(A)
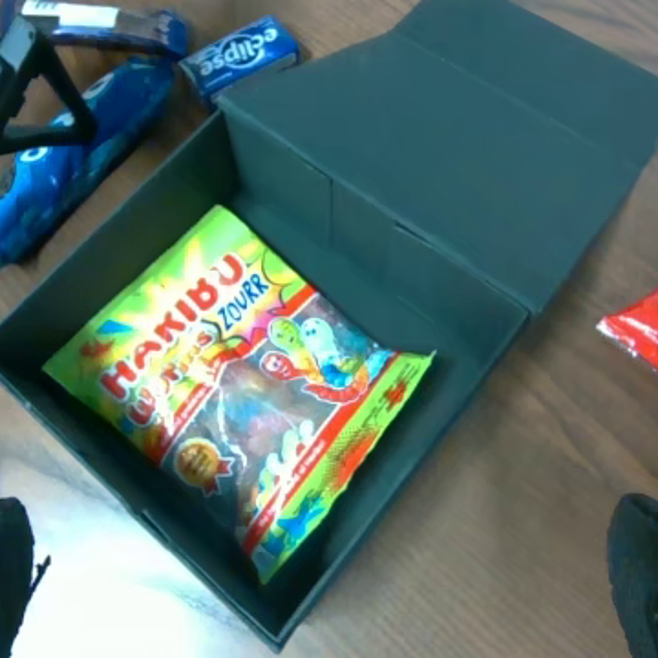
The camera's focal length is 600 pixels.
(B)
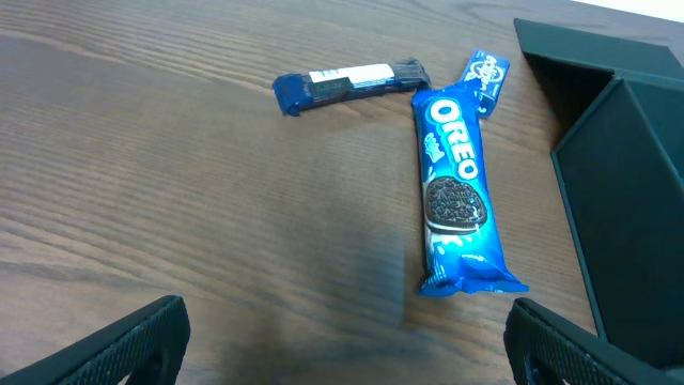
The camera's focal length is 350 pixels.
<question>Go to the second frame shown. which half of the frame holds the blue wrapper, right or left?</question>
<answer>Right</answer>
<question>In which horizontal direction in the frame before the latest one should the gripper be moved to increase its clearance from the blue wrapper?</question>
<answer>Right</answer>
